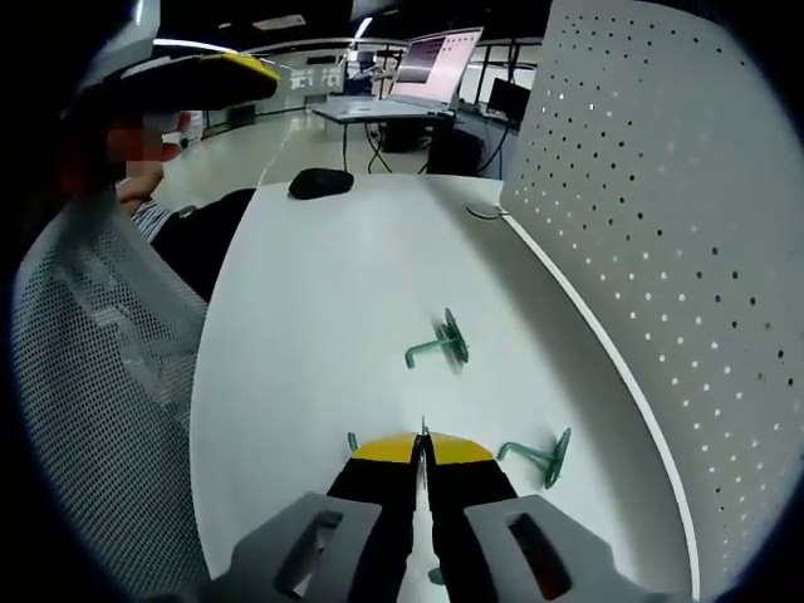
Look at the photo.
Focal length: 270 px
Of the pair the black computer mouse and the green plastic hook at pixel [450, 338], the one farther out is the black computer mouse.
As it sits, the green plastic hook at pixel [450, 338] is 1.5 cm tall.
